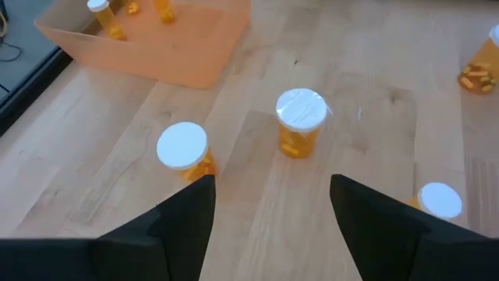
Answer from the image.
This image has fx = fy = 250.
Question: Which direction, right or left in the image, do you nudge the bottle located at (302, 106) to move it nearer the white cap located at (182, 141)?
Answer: Left.

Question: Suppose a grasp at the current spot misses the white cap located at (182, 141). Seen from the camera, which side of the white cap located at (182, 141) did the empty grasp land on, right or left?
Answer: Right.

